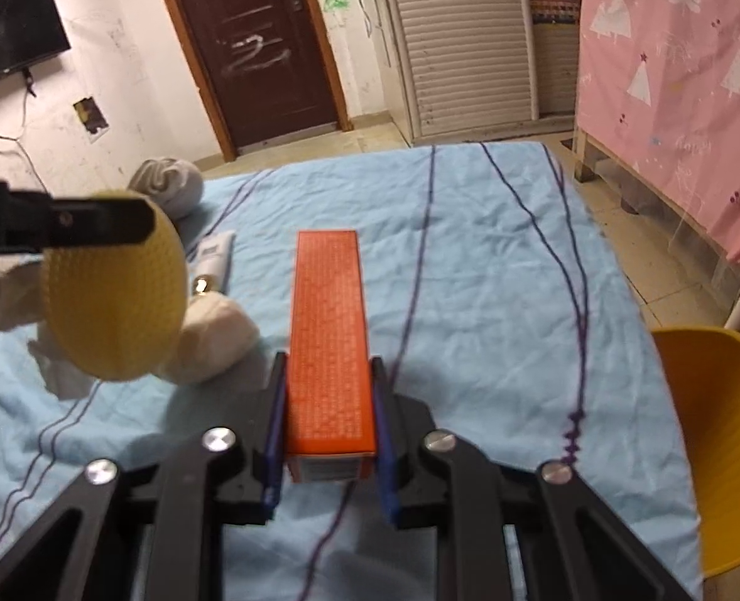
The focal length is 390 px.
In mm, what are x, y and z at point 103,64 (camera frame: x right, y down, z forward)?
(-1392, -1260, 1412)

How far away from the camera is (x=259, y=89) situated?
2185mm

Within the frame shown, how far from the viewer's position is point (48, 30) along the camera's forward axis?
0.863 meters

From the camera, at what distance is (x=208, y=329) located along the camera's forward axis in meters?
0.159

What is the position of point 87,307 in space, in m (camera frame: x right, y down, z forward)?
(-0.105, 0.004, 0.117)

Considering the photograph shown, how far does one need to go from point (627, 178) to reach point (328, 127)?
1902mm

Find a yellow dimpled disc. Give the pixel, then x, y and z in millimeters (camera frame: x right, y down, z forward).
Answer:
[117,312], at (-96, 6, 126)

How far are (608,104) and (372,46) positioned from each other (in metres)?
1.537

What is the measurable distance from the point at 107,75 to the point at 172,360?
2.207 m

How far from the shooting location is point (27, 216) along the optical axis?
3.15 inches

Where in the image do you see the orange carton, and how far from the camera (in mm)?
[330, 340], 116 mm

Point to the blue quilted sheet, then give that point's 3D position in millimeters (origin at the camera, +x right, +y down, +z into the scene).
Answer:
(478, 284), at (56, -8, 195)

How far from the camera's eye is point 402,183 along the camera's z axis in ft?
0.899

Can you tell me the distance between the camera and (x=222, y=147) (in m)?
2.355

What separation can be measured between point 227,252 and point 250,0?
7.977 ft

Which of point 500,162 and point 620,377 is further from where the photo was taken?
point 500,162

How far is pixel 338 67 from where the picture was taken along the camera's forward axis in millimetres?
2140

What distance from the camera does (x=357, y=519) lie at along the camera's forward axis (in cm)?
12.2

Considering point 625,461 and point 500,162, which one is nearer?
point 625,461

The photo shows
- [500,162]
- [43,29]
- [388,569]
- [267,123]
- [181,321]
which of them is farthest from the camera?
[267,123]
